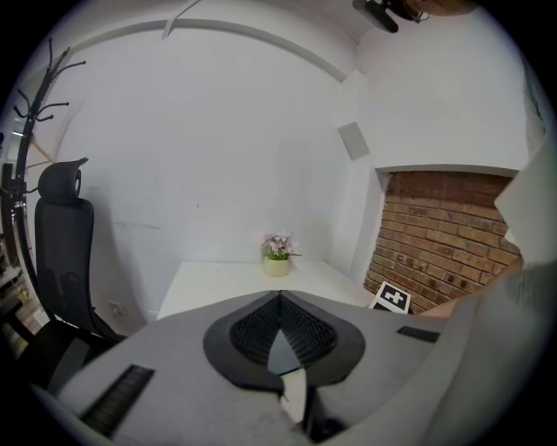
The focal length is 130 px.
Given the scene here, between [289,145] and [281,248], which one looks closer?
[281,248]

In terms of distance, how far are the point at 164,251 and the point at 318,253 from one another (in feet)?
2.806

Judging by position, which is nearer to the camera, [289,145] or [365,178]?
[289,145]

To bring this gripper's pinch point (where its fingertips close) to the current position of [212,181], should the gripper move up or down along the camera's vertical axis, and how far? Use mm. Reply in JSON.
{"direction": "up", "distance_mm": 234}

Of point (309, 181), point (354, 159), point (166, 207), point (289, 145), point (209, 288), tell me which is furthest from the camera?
point (354, 159)

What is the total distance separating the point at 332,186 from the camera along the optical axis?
0.779 meters

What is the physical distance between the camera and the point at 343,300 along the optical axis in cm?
44.3

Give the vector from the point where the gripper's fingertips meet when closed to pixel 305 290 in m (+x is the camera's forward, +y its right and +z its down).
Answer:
(0.382, 0.094, 0.222)

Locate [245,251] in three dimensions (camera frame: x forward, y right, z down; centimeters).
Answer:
(63.3, -16.9, 14.2)

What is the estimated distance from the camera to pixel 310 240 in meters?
0.778

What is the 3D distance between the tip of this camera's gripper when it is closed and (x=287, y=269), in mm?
519

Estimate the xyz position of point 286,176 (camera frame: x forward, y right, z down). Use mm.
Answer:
(650, 36, -239)

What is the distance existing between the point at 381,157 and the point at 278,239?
0.806m

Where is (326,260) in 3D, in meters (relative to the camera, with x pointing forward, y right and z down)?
(0.866, 0.328, 0.266)

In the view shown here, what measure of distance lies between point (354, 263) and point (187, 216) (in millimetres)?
971

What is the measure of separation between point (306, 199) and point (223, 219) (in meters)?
0.450

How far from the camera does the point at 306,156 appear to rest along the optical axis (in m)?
0.676

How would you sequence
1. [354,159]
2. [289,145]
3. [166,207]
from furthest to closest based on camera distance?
[354,159], [289,145], [166,207]

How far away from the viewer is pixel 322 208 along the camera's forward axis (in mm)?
772

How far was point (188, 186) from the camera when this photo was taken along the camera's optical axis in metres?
0.487

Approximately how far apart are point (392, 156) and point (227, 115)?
3.013ft

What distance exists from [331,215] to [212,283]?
0.743m

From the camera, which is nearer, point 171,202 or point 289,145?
point 171,202

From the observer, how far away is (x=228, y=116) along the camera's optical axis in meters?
0.489

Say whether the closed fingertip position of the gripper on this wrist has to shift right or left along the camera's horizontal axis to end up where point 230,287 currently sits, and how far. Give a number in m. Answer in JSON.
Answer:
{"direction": "left", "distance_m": 0.187}

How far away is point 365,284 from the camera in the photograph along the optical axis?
0.804 meters

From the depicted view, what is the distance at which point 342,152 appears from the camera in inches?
30.28
